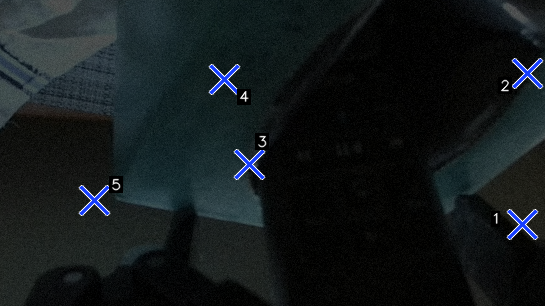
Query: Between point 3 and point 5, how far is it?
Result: 22.8 centimeters
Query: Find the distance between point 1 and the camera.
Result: 43.6 centimeters
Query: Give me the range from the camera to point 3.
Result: 12.9 centimeters
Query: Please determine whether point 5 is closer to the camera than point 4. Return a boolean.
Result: false
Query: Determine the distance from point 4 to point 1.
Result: 41.4 centimeters
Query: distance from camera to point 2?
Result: 11.8 centimeters
